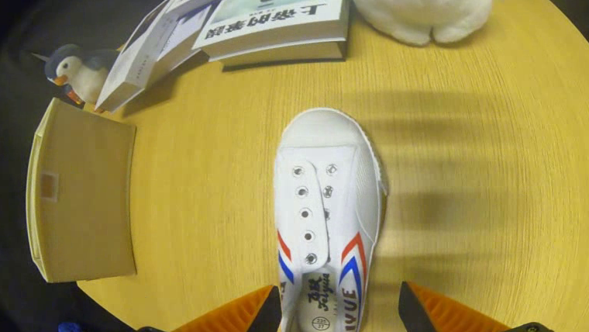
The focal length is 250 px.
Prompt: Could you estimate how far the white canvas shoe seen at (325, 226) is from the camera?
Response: 0.171 metres.

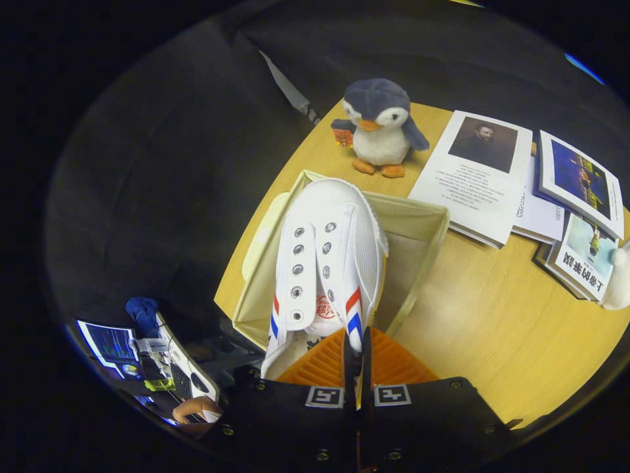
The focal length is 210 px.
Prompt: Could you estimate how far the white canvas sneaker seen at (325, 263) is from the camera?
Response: 0.139 metres.

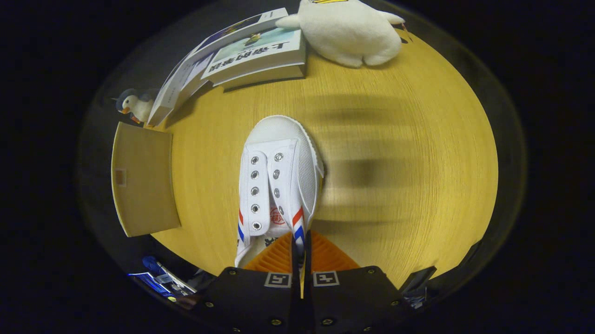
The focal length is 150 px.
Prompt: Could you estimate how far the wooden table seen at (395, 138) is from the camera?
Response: 0.173 metres.

